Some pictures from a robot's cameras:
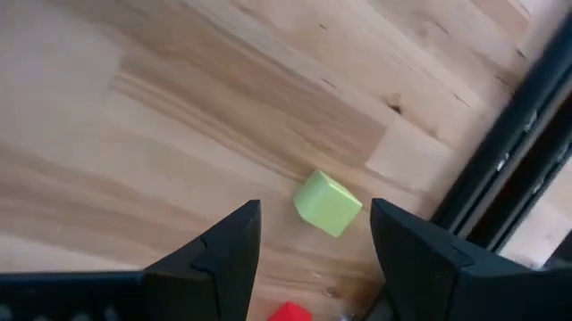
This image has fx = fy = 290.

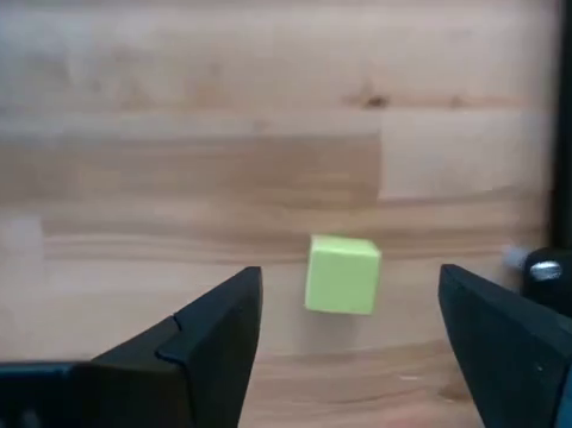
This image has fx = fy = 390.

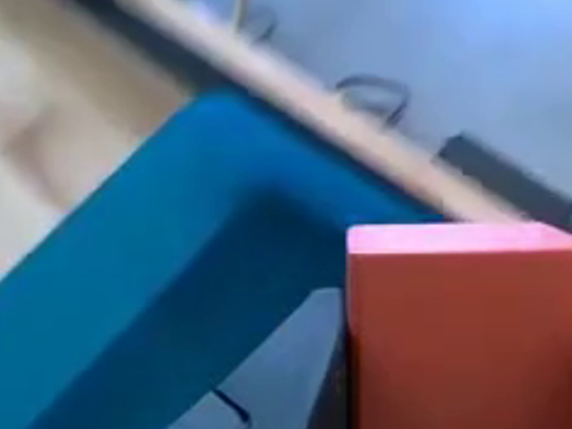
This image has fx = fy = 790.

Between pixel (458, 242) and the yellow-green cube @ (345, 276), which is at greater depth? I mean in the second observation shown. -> pixel (458, 242)
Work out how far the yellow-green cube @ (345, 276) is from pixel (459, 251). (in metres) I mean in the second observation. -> around 0.074 m
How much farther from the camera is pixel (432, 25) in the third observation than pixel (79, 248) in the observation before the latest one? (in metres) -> 1.377 m
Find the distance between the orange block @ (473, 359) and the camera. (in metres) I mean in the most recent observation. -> around 0.091 m
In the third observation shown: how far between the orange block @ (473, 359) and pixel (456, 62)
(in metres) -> around 1.493 m
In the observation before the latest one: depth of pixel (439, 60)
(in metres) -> around 0.191 m
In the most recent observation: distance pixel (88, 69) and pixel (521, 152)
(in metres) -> around 1.039 m
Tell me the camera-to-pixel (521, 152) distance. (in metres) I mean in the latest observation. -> around 1.371 m
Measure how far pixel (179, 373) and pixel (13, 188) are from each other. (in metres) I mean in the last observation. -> around 0.156 m
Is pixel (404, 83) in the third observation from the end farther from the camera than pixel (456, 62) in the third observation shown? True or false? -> false
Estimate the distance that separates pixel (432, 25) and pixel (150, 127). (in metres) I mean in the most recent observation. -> around 1.247 m
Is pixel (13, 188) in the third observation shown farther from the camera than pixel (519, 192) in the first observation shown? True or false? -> true
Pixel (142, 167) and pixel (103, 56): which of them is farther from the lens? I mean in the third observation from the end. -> pixel (142, 167)
